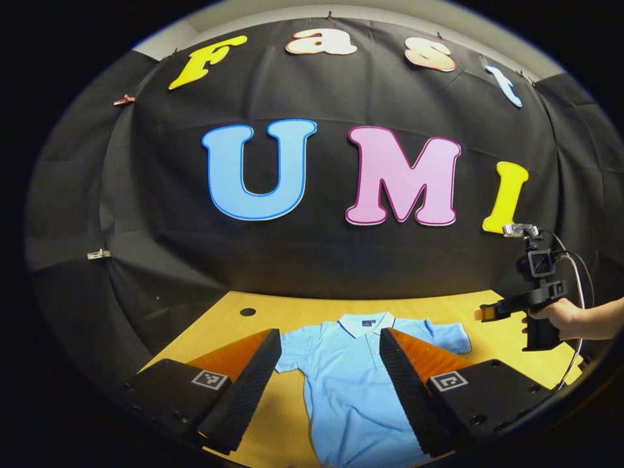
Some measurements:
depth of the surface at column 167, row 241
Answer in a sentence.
Its depth is about 62.2 cm.
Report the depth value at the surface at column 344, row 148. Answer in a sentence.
The camera is 50.6 cm from the surface at column 344, row 148.
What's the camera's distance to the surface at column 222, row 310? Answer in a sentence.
That's 61.0 cm.
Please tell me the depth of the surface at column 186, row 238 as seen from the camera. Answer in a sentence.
I'd estimate 61.7 cm.
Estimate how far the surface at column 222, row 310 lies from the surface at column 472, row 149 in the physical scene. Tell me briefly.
Estimated: 98.8 cm.
